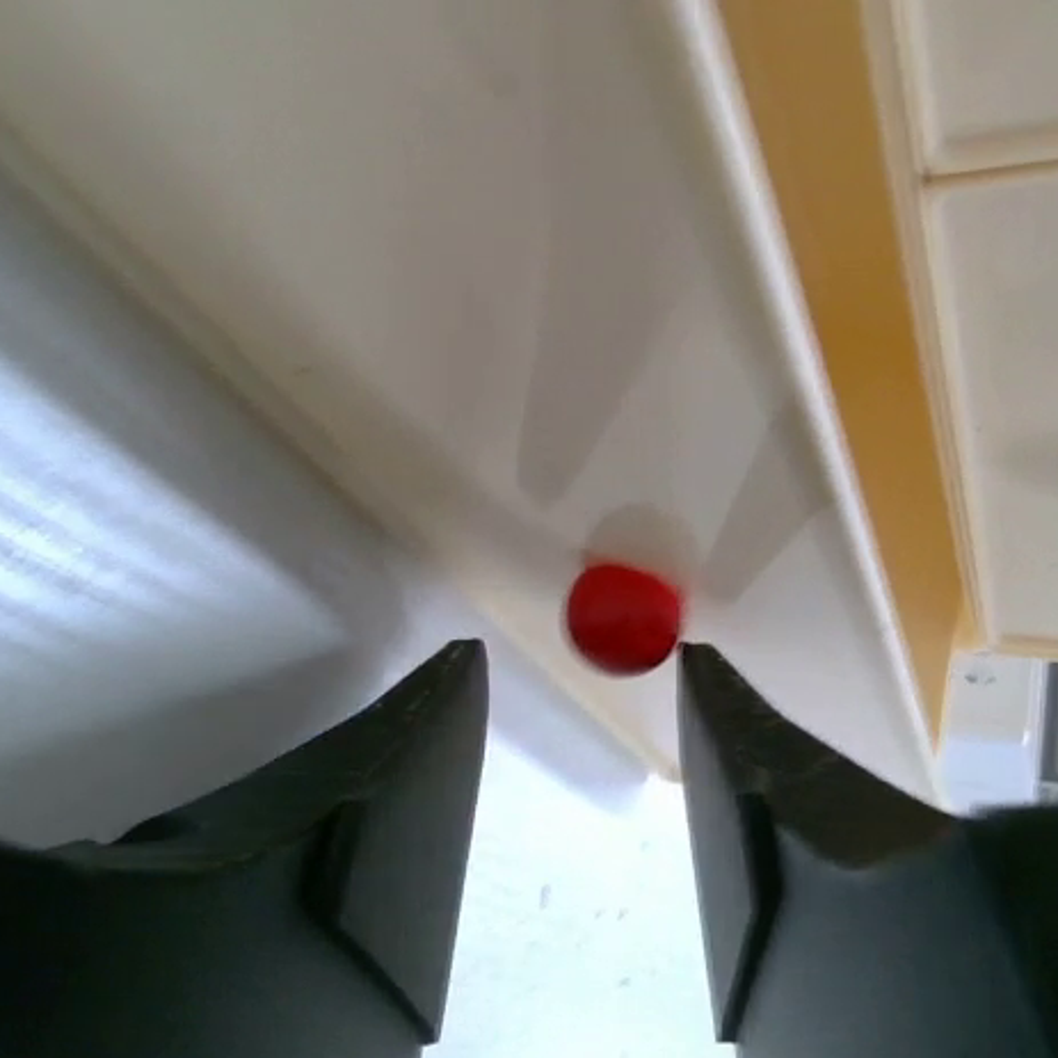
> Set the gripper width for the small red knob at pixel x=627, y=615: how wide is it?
0.7in.
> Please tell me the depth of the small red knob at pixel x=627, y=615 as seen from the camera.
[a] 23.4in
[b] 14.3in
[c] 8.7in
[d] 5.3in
[d] 5.3in
